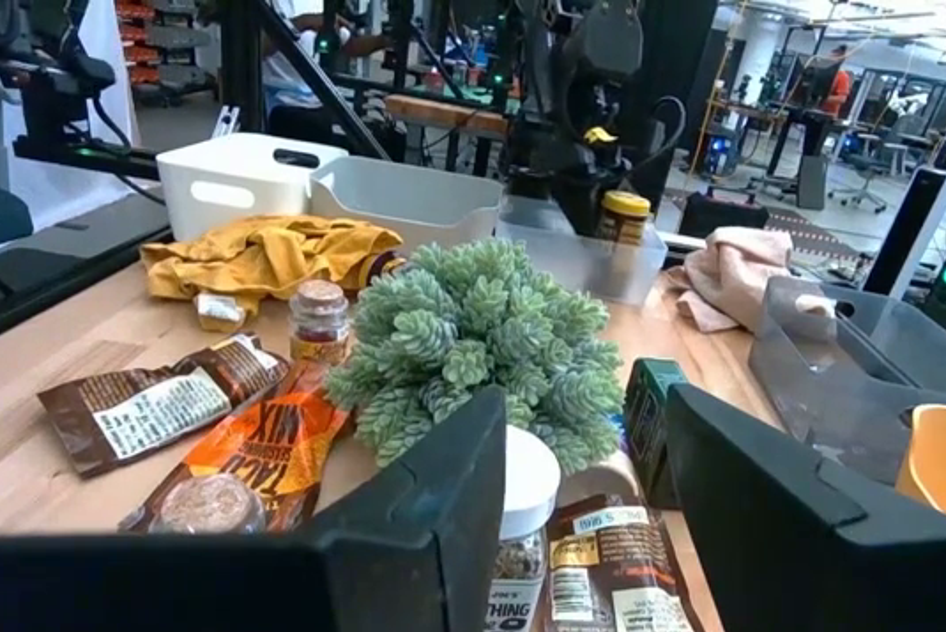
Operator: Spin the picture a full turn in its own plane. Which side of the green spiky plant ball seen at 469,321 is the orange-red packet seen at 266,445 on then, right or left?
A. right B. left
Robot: B. left
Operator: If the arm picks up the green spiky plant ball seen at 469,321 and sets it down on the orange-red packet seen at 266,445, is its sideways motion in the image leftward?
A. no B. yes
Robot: B. yes
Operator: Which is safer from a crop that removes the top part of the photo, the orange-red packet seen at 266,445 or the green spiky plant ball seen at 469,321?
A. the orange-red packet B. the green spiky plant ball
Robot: A. the orange-red packet
